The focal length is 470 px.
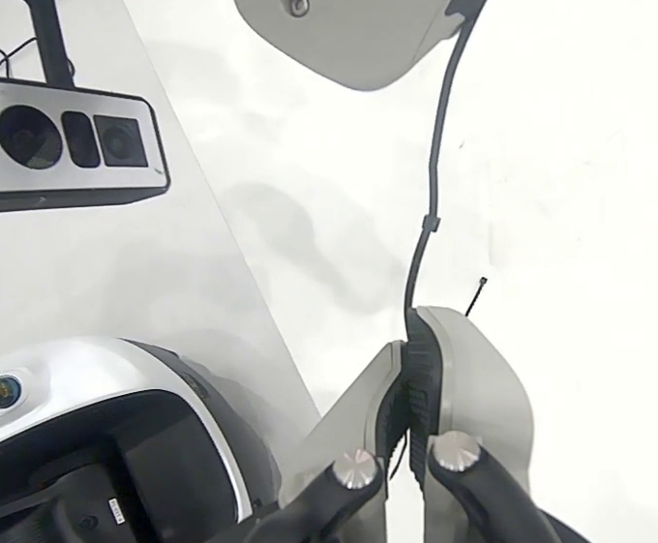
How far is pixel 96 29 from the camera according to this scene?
54.40 inches

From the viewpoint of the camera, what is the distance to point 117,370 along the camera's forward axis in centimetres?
72.4

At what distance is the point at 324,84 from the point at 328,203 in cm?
10.7

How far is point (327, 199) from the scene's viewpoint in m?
0.381

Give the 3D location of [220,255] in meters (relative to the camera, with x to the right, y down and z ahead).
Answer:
(-0.238, -0.036, 1.134)

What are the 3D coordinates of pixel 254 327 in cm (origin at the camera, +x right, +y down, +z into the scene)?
(-15.3, 12.7, 106.8)

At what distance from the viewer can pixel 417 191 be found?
374 mm

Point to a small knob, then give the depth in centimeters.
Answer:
(430, 222), 36.0 centimeters

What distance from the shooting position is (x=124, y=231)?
117.5cm

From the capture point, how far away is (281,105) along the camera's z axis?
0.412 m

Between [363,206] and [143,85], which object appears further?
[143,85]

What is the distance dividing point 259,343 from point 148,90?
2.390ft

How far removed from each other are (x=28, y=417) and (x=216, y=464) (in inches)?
10.85

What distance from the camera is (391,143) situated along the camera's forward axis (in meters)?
0.390

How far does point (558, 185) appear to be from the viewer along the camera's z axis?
36.0cm

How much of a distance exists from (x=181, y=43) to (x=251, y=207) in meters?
0.168

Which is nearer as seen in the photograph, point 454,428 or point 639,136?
point 454,428

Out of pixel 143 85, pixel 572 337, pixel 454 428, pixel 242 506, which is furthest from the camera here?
pixel 143 85
